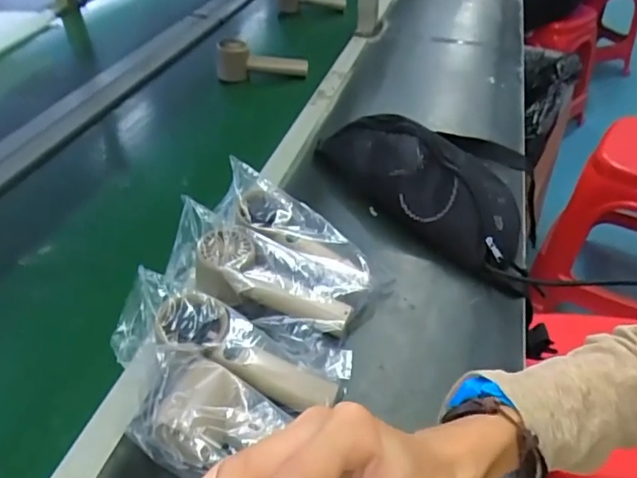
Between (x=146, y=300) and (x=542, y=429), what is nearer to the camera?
(x=542, y=429)

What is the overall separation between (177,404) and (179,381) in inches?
0.64

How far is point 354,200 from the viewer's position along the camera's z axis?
64.2cm

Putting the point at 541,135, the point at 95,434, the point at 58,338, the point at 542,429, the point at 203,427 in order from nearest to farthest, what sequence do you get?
the point at 542,429 → the point at 203,427 → the point at 95,434 → the point at 58,338 → the point at 541,135

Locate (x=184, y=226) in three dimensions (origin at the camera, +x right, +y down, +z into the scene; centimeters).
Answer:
(-12.5, -1.2, 49.2)

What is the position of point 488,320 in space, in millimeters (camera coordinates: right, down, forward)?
(169, 81, 523)

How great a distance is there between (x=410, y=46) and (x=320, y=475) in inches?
38.81

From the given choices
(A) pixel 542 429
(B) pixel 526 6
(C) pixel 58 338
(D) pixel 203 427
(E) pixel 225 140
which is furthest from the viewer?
(B) pixel 526 6

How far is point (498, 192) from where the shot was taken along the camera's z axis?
0.62 m

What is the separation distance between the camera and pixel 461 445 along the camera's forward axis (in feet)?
0.88

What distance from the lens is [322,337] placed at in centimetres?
48.0

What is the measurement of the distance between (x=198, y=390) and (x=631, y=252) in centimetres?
163.0

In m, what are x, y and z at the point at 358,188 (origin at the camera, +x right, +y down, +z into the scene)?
(0.049, -0.061, 0.641)

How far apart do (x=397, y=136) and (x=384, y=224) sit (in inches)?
4.31

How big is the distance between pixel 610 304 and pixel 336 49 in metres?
0.95

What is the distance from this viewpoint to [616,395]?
1.119 feet

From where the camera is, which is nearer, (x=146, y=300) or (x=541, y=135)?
(x=146, y=300)

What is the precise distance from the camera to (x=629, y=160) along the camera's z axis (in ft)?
4.05

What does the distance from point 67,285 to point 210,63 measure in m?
0.45

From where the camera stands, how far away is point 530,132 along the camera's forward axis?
3.605 ft

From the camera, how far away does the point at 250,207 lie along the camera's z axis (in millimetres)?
531

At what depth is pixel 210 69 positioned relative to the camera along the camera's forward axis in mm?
836

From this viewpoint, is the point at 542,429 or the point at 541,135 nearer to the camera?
the point at 542,429
